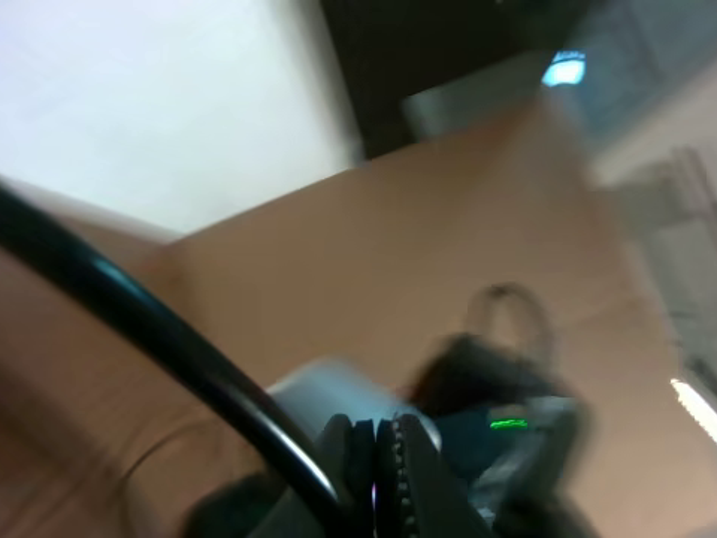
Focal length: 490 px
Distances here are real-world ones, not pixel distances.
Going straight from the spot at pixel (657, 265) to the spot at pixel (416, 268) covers 218.4 centimeters.
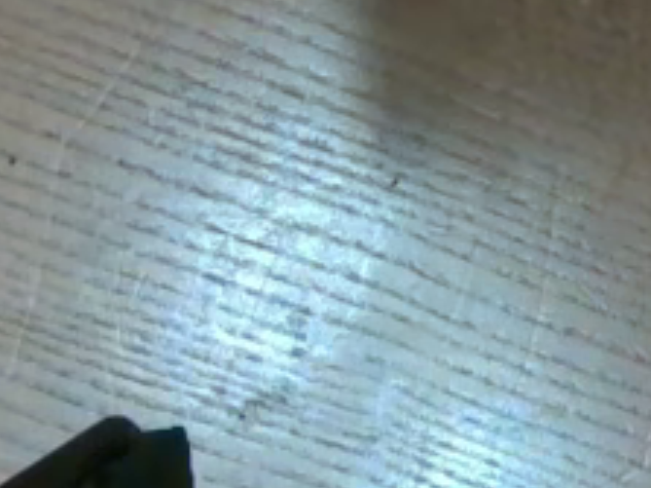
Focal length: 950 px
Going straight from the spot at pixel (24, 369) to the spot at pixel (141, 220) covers 3.7 centimeters.
